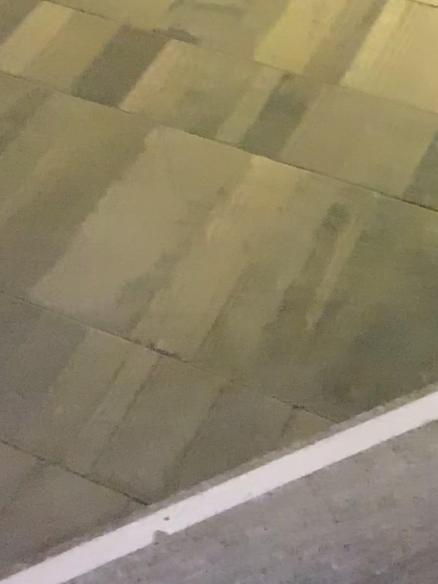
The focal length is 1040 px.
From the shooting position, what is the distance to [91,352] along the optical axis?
7.20 ft

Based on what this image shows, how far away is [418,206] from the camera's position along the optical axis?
2381 mm

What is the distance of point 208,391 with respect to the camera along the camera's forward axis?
2124 mm

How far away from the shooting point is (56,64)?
2.73 m

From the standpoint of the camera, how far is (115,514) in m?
1.97

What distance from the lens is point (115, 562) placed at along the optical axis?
5.89 feet

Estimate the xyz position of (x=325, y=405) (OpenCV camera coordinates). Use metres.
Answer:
(0.21, 0.23, 2.09)

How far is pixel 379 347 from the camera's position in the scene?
7.07 ft

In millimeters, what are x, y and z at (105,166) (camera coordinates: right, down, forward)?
(-273, -303, 2505)

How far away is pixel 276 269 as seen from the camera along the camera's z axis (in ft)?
7.53

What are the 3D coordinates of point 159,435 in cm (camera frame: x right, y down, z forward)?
(-12, 28, 207)

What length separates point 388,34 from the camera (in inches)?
107
